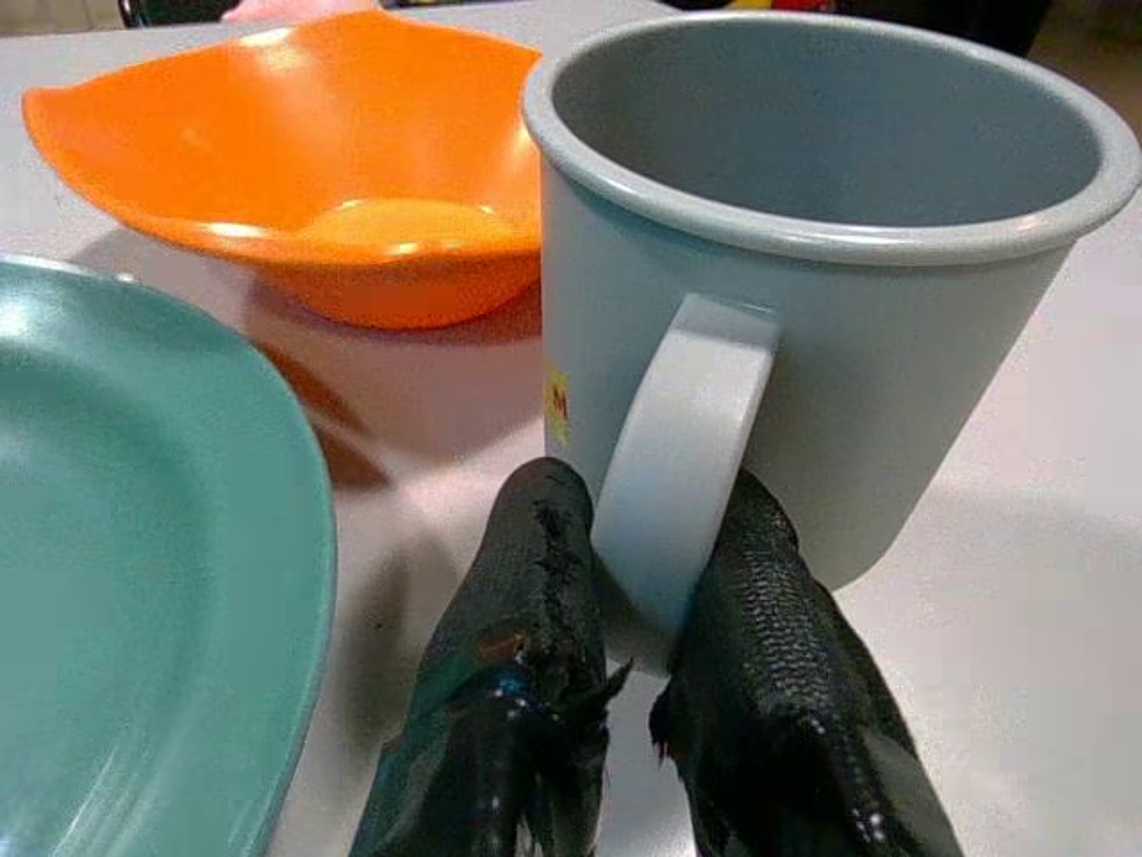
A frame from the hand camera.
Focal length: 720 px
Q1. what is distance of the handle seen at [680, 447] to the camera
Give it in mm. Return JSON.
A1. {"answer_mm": 67}

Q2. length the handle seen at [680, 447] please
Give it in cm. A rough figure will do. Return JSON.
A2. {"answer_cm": 3}

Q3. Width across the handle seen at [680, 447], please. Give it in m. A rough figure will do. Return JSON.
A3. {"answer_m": 0.01}

